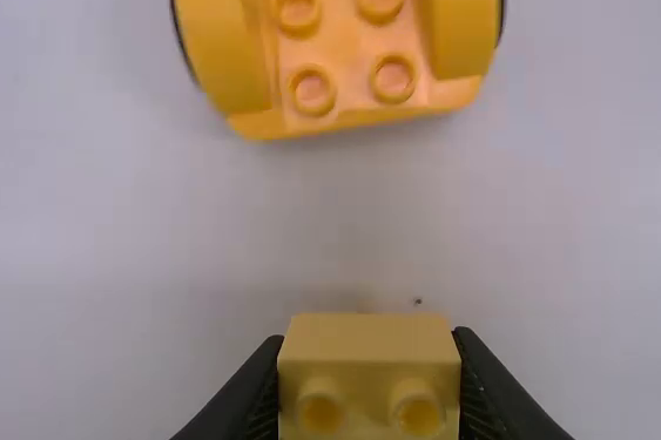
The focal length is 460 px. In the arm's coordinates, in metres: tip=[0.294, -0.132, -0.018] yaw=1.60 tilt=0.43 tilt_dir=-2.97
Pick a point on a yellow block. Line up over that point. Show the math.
Yellow block: at (369, 353)
Spot straight below the gripper: (369, 357)
Gap right in the picture ~ 0.001 m
Gap up in the picture ~ 0.006 m
Picture right, in the arm's axes = (cos(yaw), sin(yaw)) = (cos(1.60), sin(1.60)) = (-0.029, 1.000)
Picture up, in the arm's axes = (-sin(yaw), cos(yaw)) = (-1.000, -0.029)
Move = gap right * picture right + gap up * picture up = 0.001 * (-0.029, 1.000) + 0.006 * (-1.000, -0.029) = (-0.006, 0.001) m
Goal = tip + move = (0.294, -0.132) + (-0.006, 0.001) = (0.288, -0.131) m
Distance to move = sqrt((-0.006)**2 + 0.001**2) = 0.006 m
Lined up before moving (within 0.02 m)? 0.006 < 0.02, so yes
